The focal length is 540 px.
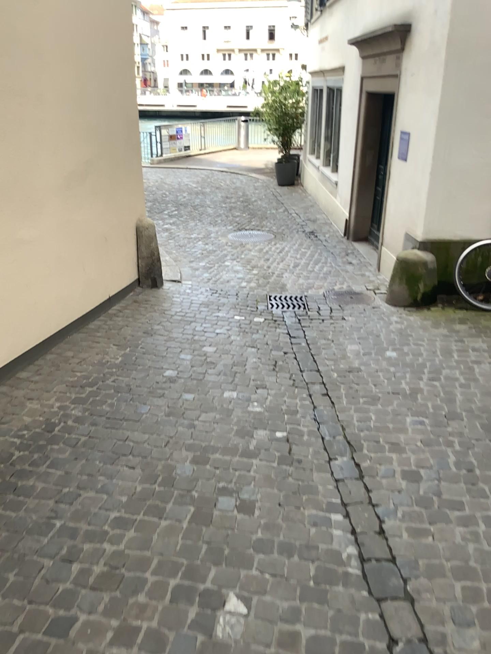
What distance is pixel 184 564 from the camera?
2031 mm

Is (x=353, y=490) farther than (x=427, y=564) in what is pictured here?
Yes

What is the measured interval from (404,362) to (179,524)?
223 cm

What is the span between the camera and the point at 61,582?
1925mm

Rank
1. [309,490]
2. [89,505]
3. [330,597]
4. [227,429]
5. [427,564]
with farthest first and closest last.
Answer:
[227,429]
[309,490]
[89,505]
[427,564]
[330,597]

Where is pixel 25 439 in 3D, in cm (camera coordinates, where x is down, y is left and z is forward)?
(62, 113, 281)

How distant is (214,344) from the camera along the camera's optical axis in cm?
415

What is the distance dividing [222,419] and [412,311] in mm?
2577

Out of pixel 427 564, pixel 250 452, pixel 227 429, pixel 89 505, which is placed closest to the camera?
pixel 427 564

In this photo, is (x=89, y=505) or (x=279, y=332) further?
(x=279, y=332)

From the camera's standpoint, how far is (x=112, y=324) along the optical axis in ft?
14.6

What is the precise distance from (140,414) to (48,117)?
2.12 meters

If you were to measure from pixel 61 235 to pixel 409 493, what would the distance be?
115 inches

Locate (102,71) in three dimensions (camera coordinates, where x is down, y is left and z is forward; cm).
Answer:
(-201, 115, 439)

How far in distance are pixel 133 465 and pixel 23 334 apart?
151 centimetres

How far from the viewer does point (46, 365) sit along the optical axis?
12.0 feet

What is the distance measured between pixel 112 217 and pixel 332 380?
2.47 meters

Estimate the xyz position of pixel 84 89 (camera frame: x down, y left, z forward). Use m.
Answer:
(-1.75, 1.22, 4.13)

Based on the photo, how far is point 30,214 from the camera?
11.7 ft

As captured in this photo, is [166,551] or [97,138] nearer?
[166,551]

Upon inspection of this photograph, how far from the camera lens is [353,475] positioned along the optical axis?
2.63 m

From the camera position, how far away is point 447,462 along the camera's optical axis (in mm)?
2693

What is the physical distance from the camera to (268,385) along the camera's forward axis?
11.6 feet
